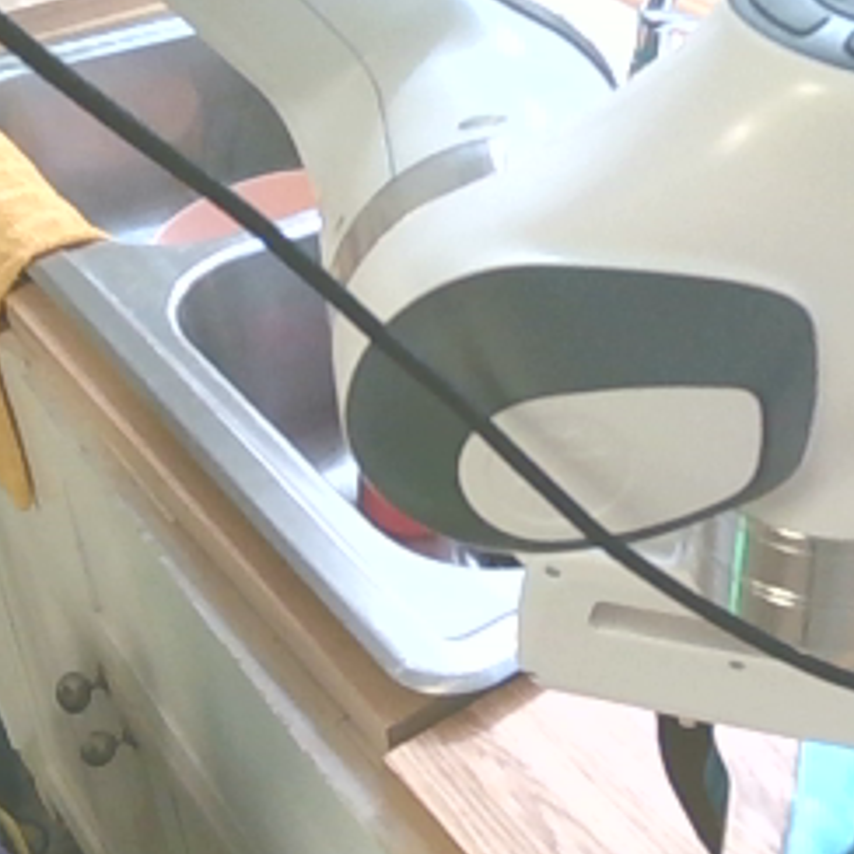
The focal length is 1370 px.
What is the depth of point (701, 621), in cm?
43.6
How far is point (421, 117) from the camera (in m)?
0.351
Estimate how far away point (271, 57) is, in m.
0.374
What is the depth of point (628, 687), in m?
0.463
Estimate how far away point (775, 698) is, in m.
0.444
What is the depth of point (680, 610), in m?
0.436
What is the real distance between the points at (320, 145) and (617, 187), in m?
0.120
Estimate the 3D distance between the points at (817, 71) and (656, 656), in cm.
22.4
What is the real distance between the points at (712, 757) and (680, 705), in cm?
3.7
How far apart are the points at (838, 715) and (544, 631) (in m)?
0.099
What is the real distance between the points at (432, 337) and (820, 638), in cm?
15.7
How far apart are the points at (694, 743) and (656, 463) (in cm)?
20.6
